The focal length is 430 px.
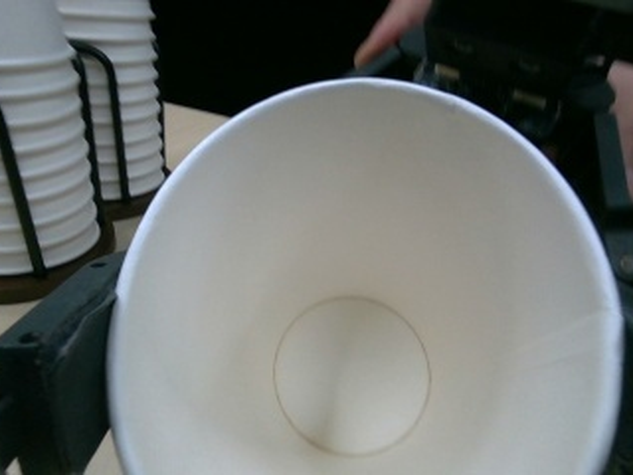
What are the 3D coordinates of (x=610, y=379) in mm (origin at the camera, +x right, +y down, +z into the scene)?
(42, 20, 63)

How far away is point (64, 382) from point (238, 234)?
1.79 inches

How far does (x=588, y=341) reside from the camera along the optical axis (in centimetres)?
6.7

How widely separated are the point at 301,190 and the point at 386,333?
53 mm

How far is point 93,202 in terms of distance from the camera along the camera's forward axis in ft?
0.935

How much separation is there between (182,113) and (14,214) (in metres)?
0.362

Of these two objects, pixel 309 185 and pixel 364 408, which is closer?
pixel 309 185

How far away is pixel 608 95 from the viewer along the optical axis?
14.8 centimetres

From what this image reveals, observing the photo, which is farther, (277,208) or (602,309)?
(277,208)

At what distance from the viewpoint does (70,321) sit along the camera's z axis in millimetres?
63

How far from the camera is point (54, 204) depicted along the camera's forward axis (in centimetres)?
24.1

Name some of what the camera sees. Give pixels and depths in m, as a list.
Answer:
- cup (351, 297): 0.129 m

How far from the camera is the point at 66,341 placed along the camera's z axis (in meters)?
0.061

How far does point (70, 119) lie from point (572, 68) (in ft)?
0.795

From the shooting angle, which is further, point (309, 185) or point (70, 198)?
point (70, 198)

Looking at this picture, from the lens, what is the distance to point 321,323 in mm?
130

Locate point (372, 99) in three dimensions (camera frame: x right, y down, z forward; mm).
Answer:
(11, -27, 84)

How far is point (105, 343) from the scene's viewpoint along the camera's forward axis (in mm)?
69
